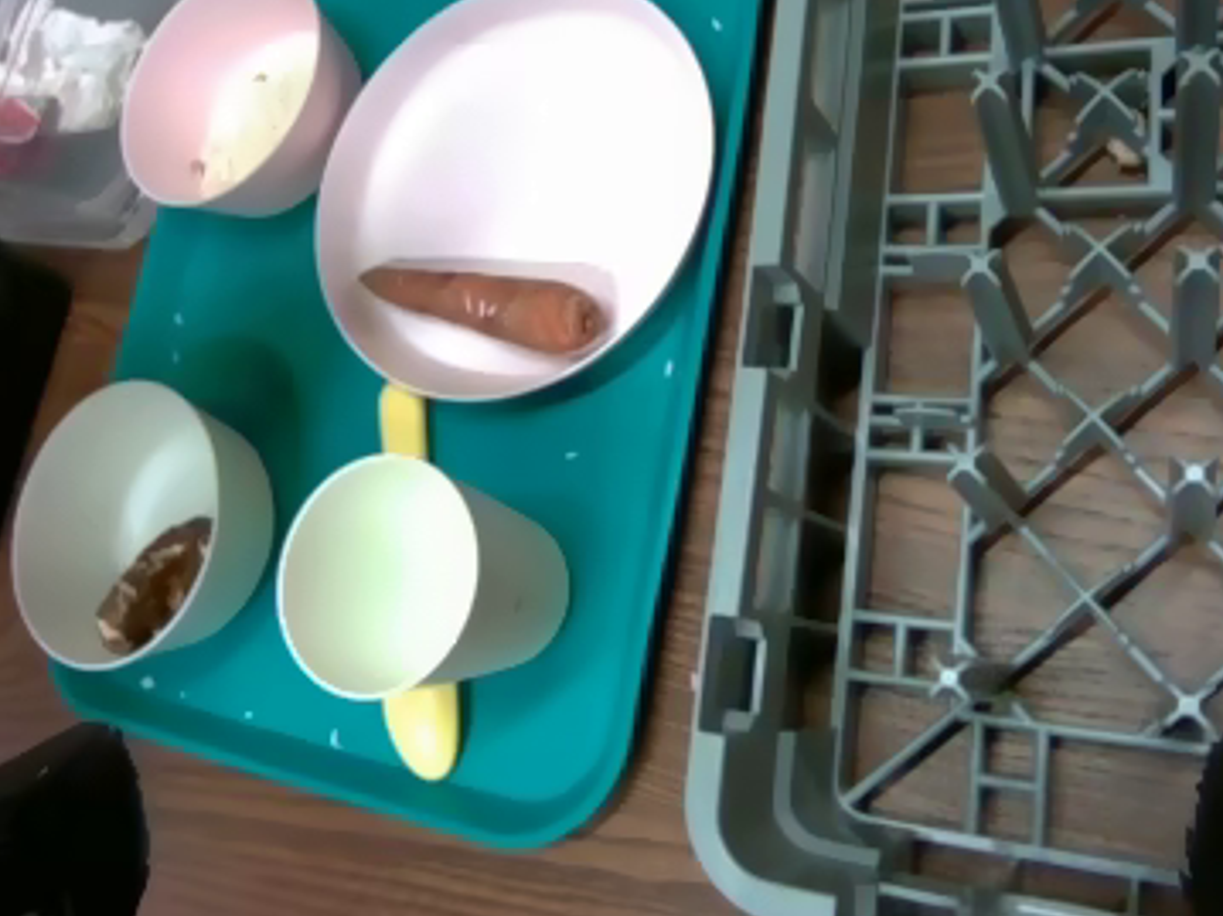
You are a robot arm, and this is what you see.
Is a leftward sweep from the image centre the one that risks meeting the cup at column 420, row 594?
Yes.
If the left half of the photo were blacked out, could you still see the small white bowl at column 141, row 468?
No.
